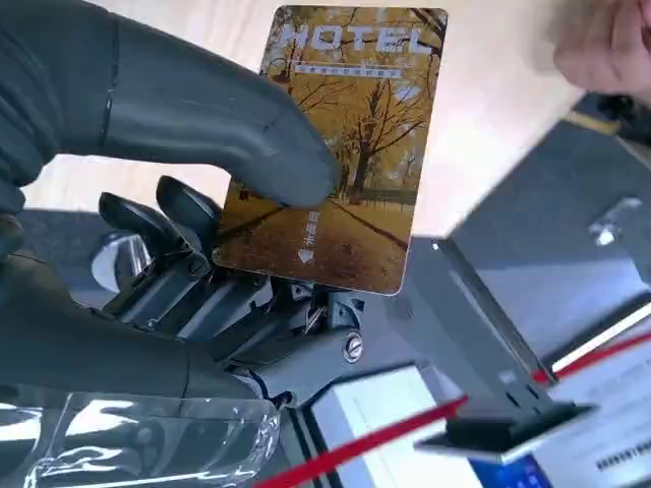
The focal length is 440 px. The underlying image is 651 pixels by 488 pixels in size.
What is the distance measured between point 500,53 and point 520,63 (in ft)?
0.11

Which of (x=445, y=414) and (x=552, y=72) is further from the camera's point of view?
(x=445, y=414)

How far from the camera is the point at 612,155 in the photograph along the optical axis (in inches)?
98.51

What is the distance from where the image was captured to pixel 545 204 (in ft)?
8.69

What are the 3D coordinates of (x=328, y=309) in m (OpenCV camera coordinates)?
(0.001, 0.020, 0.133)

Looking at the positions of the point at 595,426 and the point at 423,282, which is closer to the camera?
the point at 423,282

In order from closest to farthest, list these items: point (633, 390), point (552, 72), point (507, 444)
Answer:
1. point (552, 72)
2. point (507, 444)
3. point (633, 390)

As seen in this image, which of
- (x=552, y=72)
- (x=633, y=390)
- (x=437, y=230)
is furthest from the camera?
(x=633, y=390)

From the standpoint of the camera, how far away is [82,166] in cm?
32.2

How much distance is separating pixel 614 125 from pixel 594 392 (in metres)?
5.59

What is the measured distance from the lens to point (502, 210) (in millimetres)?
2470

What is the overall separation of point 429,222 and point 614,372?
7.11 meters

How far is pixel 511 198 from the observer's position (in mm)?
2394

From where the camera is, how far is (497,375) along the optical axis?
4.186 feet

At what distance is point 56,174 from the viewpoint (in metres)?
0.32

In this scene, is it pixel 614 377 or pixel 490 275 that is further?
pixel 614 377

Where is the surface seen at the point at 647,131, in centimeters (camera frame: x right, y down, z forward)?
(145.1, -50.7, 196.6)

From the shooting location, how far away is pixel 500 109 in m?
0.46

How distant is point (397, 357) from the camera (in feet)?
12.50

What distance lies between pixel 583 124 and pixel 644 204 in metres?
1.38

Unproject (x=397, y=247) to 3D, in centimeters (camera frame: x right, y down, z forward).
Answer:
(1.9, 0.1, 11.9)

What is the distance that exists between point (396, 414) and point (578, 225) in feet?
6.53

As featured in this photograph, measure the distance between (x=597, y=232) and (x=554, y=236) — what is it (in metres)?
0.54
